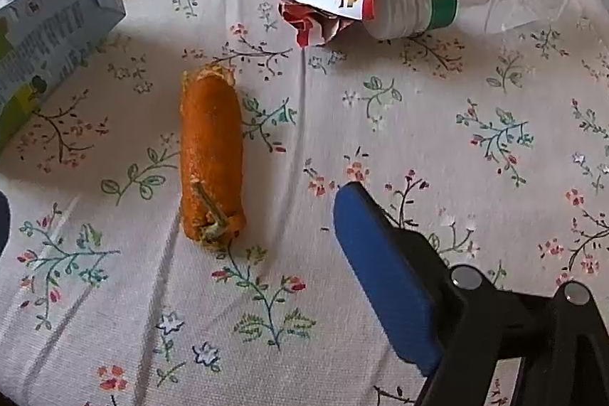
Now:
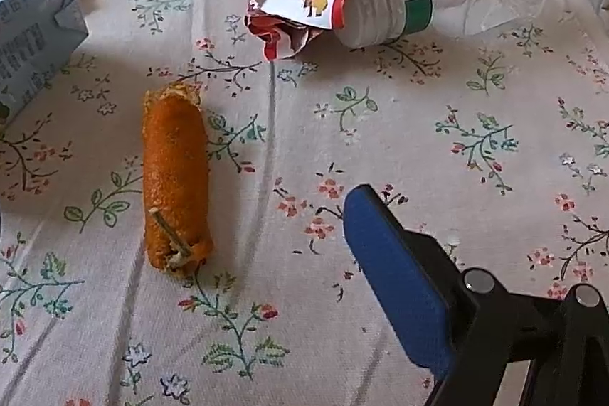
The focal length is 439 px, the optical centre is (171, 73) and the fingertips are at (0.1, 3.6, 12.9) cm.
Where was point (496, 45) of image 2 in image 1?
[515, 45]
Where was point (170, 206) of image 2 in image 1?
[207, 180]
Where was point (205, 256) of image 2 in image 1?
[238, 229]
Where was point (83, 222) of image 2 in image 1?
[119, 194]
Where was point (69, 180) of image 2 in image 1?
[105, 154]
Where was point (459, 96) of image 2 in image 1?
[479, 91]
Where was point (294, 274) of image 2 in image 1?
[322, 251]
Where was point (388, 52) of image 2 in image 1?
[413, 45]
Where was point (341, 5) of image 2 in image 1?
out of view
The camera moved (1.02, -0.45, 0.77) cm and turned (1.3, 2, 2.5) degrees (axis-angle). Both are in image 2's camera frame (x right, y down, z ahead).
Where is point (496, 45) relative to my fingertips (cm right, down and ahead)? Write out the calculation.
In image 1: (515, 45)
Lens distortion: too large to triangulate
Estimated depth ≈ 20.8 cm
Right of the camera ≈ 19.3 cm
Down from the camera ≈ -1.7 cm
Offset = (right, down, depth) − fingertips = (19.3, -1.7, 20.8) − (0.1, 3.6, 12.9) = (19.2, -5.3, 7.9) cm
Between the fingers? no
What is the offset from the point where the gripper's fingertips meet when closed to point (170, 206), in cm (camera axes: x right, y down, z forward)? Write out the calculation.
In image 1: (207, 180)
Lens distortion: small
Corrected for the turn = (207, 180) rotated by (-1.3, -2, -2.5) degrees = (197, 189)
Shift in x = 197 − 170 = 27 px
Pixels from centre = 197 − 171 = 26 px
Depth = (focal length × move right − pixels from centre × move ahead) ÷ shift = (439 × 1.02 − 26 × 0.77) ÷ 27 = (447.78 − 20.02) ÷ 27 = 427.76 ÷ 27 = 15.8 cm
Right of the camera ≈ 0.0 cm
Down from the camera ≈ 5.0 cm
Offset = (right, down, depth) − fingertips = (0.0, 5.0, 15.8) − (0.1, 3.6, 12.9) = (-0.1, 1.4, 2.9) cm
Between the fingers? no
